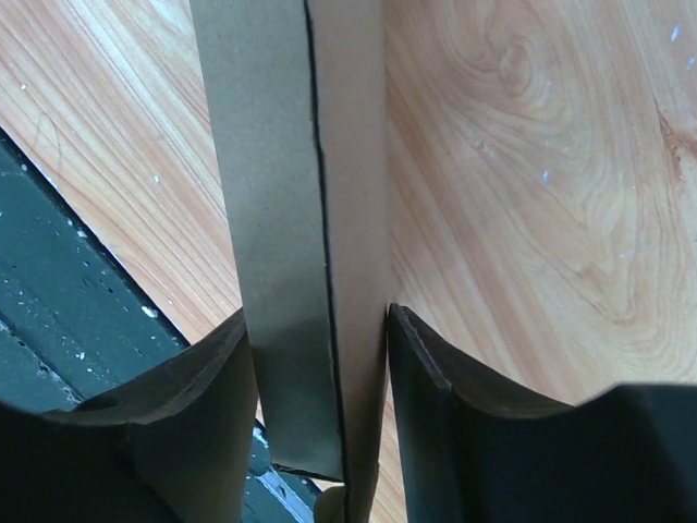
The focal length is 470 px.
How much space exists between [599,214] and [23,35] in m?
0.21

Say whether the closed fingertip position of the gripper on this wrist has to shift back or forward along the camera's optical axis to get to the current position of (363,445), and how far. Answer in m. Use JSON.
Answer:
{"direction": "back", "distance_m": 0.021}

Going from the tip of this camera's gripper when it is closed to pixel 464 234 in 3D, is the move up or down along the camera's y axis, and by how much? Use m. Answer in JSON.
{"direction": "up", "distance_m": 0.027}

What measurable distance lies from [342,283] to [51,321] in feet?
0.54

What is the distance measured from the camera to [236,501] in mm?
106

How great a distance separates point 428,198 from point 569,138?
50 mm

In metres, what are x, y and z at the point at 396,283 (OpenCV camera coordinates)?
(0.019, 0.009, 0.188)

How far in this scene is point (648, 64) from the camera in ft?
0.49

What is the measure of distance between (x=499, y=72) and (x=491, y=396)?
115 millimetres

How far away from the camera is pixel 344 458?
121 mm

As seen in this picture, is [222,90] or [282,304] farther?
[282,304]

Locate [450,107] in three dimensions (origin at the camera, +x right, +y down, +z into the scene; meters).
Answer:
(0.034, -0.052, 0.158)

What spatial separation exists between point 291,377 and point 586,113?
128 mm

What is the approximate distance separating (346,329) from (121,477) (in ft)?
0.21

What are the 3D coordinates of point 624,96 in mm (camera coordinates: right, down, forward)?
(89, -53, 154)

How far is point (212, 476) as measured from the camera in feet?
0.28

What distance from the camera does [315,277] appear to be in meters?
0.10

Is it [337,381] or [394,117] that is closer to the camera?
[337,381]

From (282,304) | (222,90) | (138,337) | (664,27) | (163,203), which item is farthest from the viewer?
(138,337)

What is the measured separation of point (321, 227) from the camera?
9.6 cm

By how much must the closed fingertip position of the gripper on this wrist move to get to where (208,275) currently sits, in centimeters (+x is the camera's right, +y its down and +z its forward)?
(-4.4, -1.2, 4.2)

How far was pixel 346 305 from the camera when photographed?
0.363 feet

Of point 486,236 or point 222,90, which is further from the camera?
point 486,236

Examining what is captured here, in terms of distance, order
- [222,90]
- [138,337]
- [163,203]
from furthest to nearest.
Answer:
[138,337] → [163,203] → [222,90]

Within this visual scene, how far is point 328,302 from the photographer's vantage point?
0.10m

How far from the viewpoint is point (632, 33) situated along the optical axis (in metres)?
0.15

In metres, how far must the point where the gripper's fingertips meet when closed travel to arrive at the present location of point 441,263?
0.06
